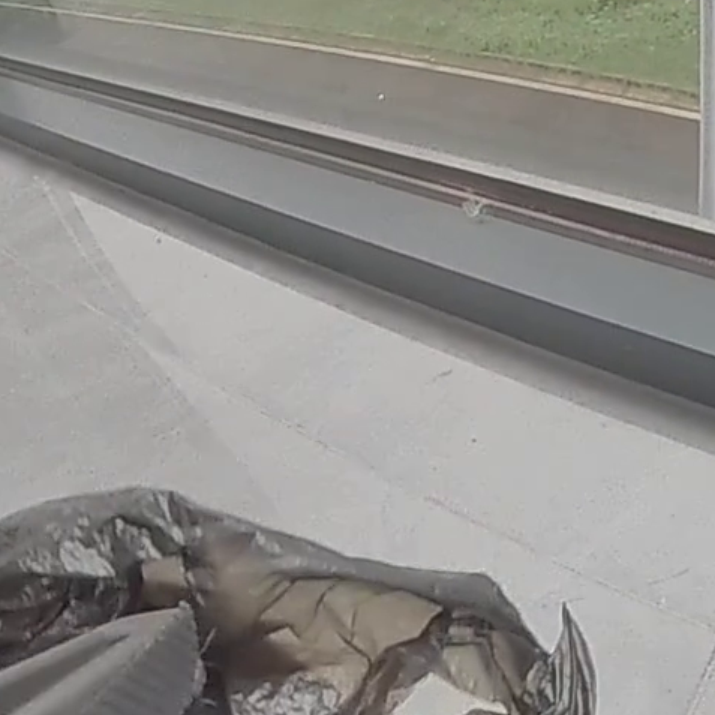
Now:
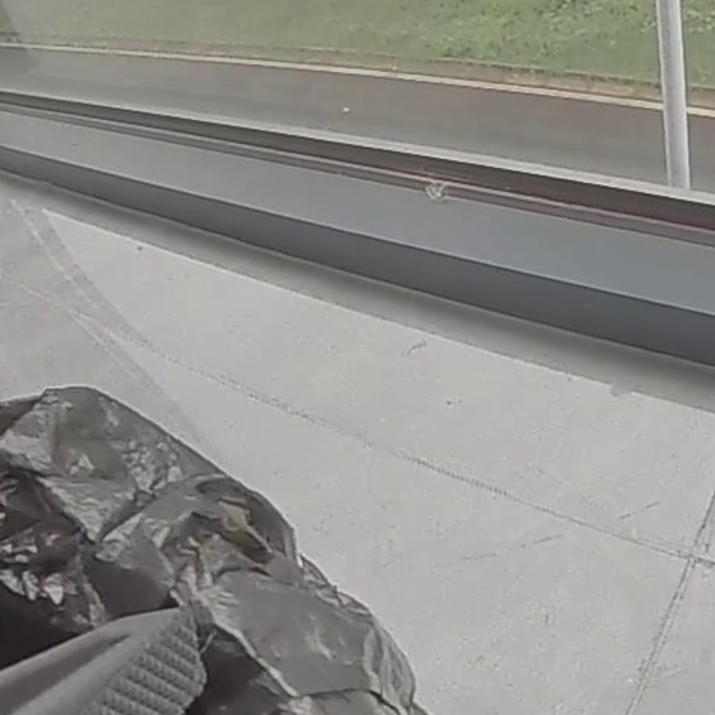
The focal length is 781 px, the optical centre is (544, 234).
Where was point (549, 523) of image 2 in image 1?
[571, 582]
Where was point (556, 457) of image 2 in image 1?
[583, 509]
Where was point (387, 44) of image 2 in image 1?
[432, 50]
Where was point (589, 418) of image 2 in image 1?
[621, 469]
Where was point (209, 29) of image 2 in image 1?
[246, 19]
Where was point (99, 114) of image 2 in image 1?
[128, 98]
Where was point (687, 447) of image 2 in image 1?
out of view
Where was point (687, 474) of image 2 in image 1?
out of view
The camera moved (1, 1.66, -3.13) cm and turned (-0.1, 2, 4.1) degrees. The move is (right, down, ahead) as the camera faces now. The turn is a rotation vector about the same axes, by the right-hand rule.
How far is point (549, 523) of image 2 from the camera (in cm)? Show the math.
In image 1: (571, 582)
Lens distortion: too large to triangulate
Estimated depth ≈ 39.8 cm
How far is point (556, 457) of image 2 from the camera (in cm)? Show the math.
In image 1: (583, 509)
Lens distortion: too large to triangulate
Estimated depth ≈ 42.7 cm
